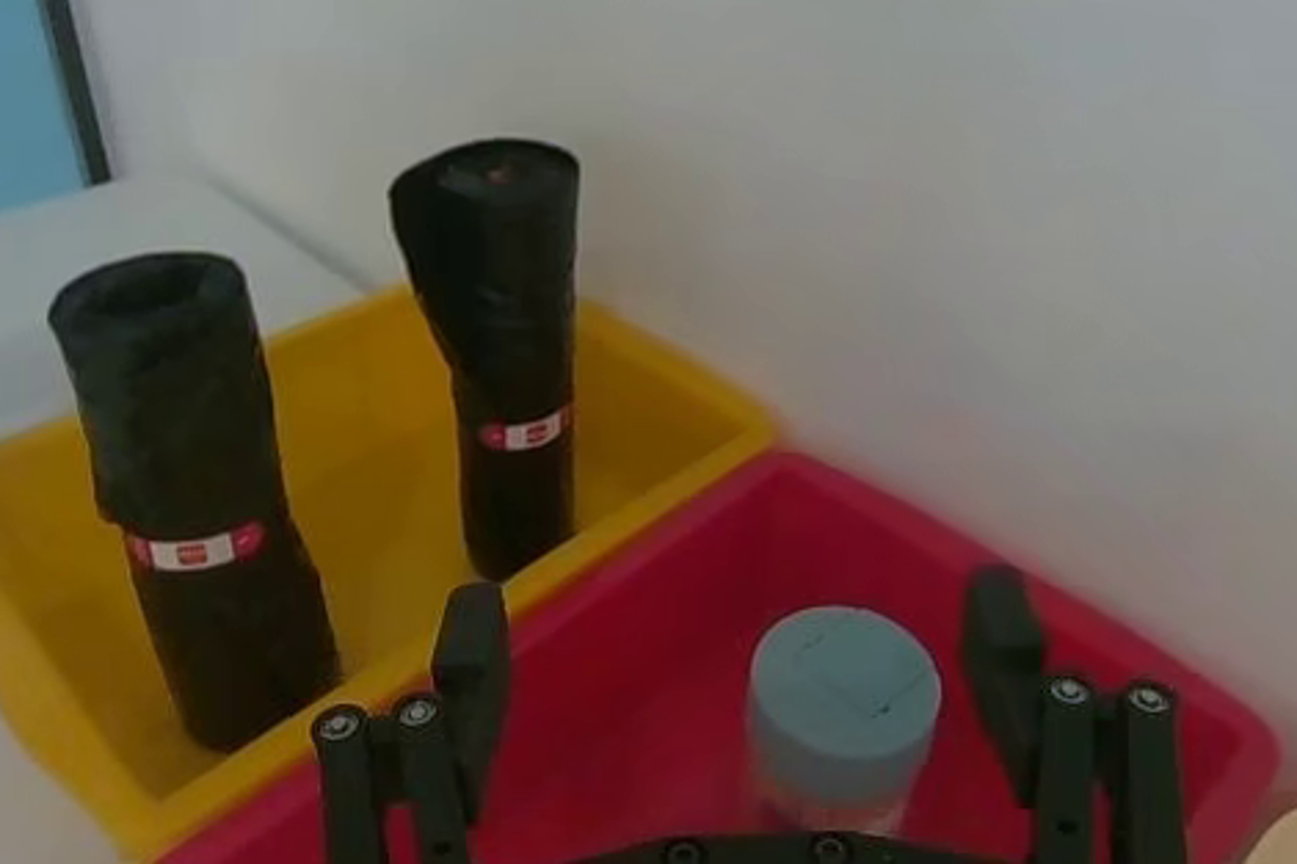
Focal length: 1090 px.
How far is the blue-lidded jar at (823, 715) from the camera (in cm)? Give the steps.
Physical size ≈ 4.7 cm
Endpoints: (748, 707), (935, 727)
Size in the image = √((935 − 748)² + (727 − 707)²) = 188 px
Depth = focal length × physical size ÷ size in the image = 1090 × 4.7 ÷ 188 = 27.2 cm
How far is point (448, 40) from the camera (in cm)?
46.3
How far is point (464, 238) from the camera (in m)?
0.324
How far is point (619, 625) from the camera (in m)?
0.333
